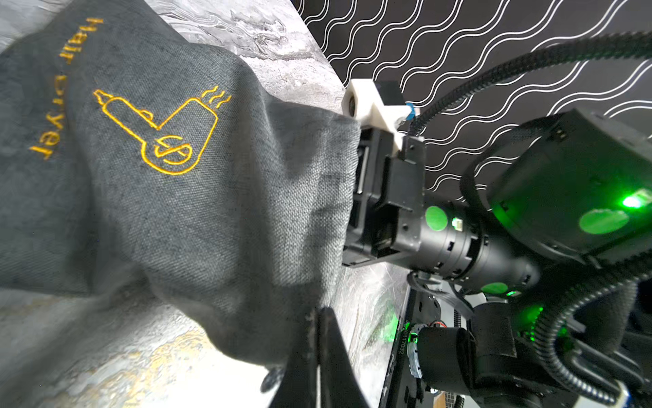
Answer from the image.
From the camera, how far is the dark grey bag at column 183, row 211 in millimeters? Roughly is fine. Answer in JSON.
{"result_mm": 129}
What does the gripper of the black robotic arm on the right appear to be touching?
A dark grey fabric bag
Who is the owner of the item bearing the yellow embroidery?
The photograph cannot show this
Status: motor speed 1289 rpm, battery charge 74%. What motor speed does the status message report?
The status message reports a motor speed of 1289 rpm.
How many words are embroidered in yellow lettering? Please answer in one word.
Two
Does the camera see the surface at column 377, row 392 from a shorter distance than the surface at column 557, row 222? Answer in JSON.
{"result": false}
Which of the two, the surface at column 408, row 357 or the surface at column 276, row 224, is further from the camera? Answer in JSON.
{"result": "surface at column 408, row 357"}
